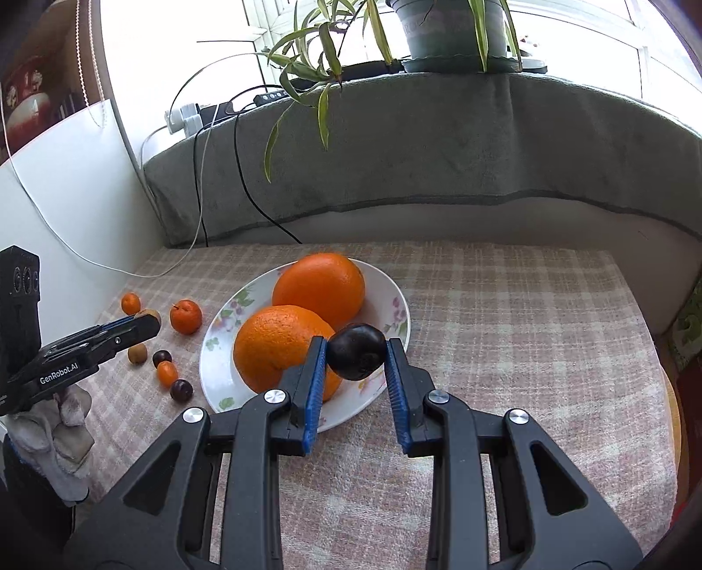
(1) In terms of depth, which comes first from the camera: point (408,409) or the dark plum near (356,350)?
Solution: Point (408,409).
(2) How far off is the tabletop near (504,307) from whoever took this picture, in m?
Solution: 0.214 m.
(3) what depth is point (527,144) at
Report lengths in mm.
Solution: 223 mm.
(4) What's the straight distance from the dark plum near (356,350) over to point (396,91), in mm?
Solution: 266 mm.
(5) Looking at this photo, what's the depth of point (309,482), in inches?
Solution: 5.4 in.
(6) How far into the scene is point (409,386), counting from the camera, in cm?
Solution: 8.3 cm.
